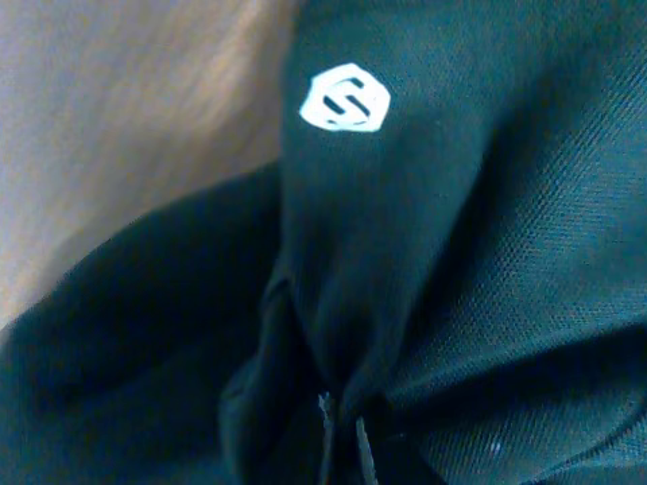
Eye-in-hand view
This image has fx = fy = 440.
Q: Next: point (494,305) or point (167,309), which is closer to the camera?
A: Point (494,305)
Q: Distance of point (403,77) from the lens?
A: 4.0 inches
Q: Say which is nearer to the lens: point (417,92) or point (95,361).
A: Point (417,92)
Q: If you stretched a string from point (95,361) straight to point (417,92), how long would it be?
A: 4.8 inches
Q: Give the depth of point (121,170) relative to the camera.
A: 5.7 inches
